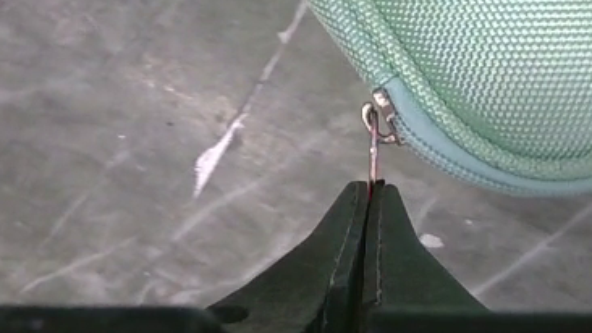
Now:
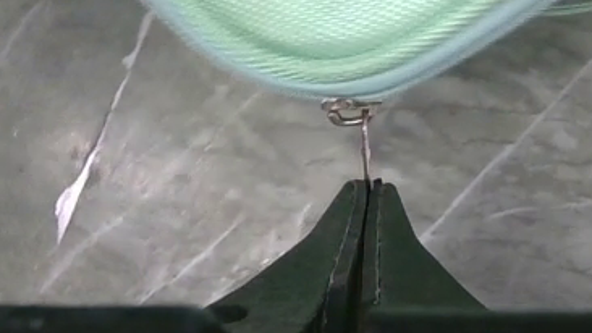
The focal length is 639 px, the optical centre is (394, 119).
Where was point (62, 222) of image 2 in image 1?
[200, 179]
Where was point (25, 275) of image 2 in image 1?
[161, 222]
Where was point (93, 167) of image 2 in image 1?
[236, 132]
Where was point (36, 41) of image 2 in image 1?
[200, 5]
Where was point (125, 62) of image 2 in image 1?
[280, 37]
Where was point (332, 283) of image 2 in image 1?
on the gripper
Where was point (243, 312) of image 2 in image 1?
on the gripper
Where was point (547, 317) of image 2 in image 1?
on the gripper
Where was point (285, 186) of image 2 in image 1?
[414, 178]
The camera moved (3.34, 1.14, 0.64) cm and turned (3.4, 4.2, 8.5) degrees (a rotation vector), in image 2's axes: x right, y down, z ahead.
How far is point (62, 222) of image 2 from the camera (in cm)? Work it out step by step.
In image 1: (200, 179)
Lens distortion: small
With the camera's turn undone = (200, 179) rotated by (-3.4, -4.2, -8.5) degrees = (160, 252)
Parallax in x = 160 − 62 = 98 px
Pixels from centre = 160 − 394 = -234 px
Depth = (focal length × move right − pixels from centre × move ahead) ÷ parallax = (639 × 3.34 − (-234) × 0.64) ÷ 98 = (2134.26 − (-149.76)) ÷ 98 = 2284.02 ÷ 98 = 23.3 cm
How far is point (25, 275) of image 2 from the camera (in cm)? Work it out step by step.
In image 1: (161, 222)
Lens distortion: small
With the camera's turn undone = (161, 222) rotated by (-3.4, -4.2, -8.5) degrees = (125, 303)
Parallax in x = 125 − 25 = 100 px
Pixels from centre = 125 − 394 = -269 px
Depth = (focal length × move right − pixels from centre × move ahead) ÷ parallax = (639 × 3.34 − (-269) × 0.64) ÷ 100 = (2134.26 − (-172.16)) ÷ 100 = 2306.42 ÷ 100 = 23.1 cm
